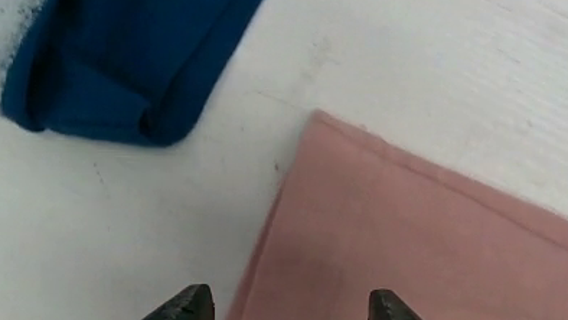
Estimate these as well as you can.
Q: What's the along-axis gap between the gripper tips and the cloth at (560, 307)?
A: Something like 18mm.
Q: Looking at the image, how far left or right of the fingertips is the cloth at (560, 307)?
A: That's 88mm to the right.
